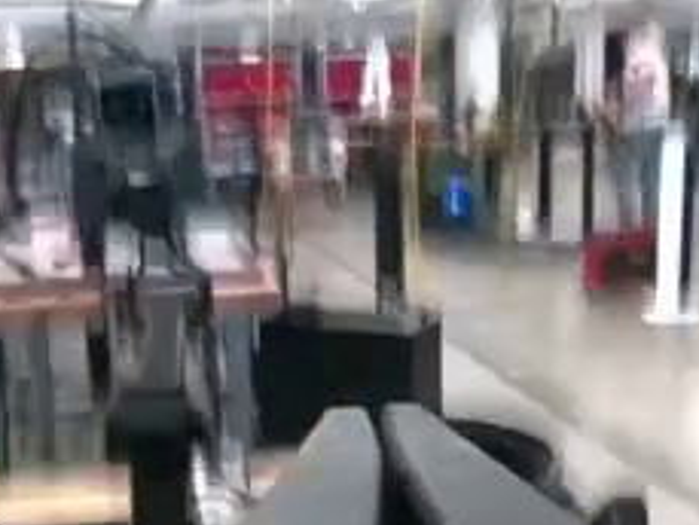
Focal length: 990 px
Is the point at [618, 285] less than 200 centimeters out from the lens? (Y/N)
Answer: N.
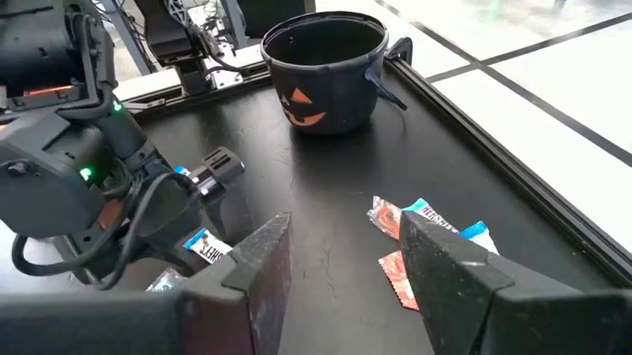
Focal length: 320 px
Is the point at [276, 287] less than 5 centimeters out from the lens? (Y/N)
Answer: N.
